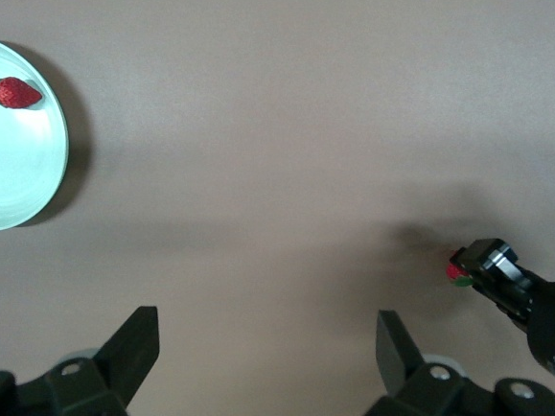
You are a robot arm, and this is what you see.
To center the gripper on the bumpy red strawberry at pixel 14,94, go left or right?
left

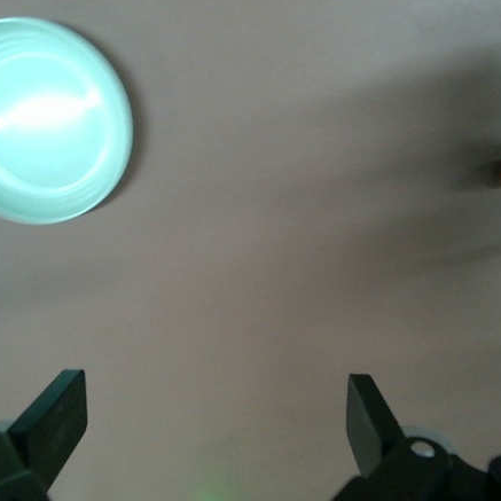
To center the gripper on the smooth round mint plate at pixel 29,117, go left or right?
left

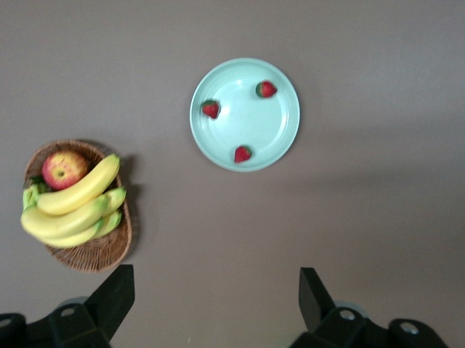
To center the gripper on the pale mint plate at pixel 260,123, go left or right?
right

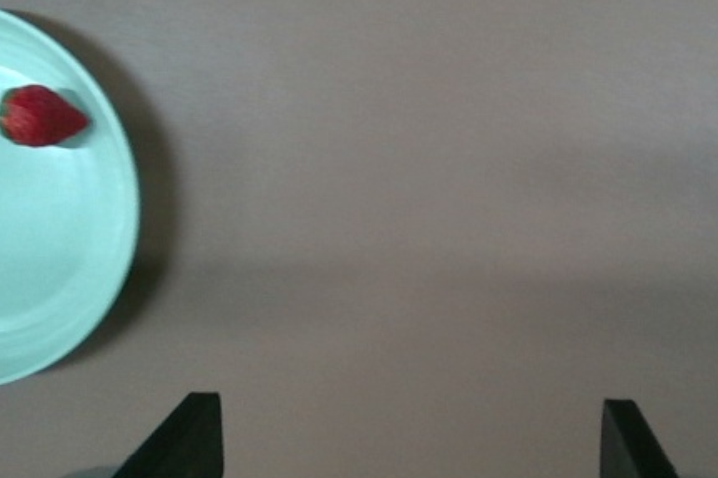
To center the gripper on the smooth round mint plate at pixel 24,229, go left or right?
left

